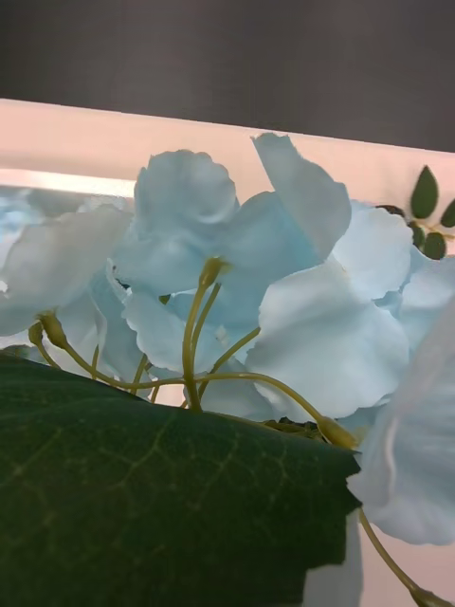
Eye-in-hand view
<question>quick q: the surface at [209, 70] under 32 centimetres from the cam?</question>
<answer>No</answer>
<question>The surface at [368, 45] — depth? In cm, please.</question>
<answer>51.8 centimetres</answer>
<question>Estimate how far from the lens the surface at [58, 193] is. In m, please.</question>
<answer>0.391 metres</answer>
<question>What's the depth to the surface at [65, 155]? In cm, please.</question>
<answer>40.3 centimetres</answer>
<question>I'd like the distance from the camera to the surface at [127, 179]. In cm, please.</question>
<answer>40.7 centimetres</answer>
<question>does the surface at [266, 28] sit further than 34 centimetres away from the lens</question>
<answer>Yes</answer>
